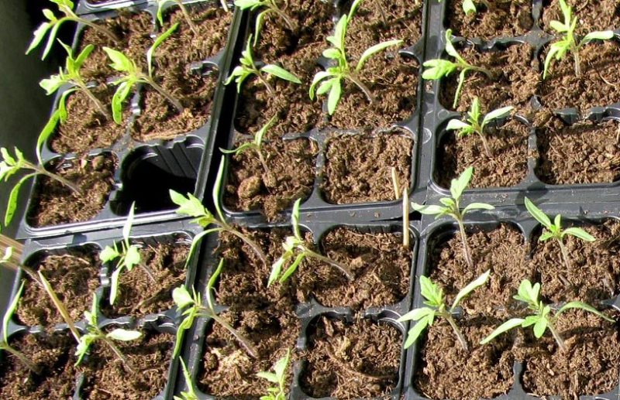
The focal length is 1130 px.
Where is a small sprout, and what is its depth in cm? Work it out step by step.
Pixel: (540, 315)
Endpoints: (481, 341), (613, 319)
Apparent size = √((613 - 481)² + (341 - 319)²) = 134 px
Real size ≈ 5.8 cm
Depth = focal length · real size / apparent size = 1130 · 5.8 / 134 = 48.9 cm
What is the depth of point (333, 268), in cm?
56.3
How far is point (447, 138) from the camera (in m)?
0.581
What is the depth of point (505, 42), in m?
0.595
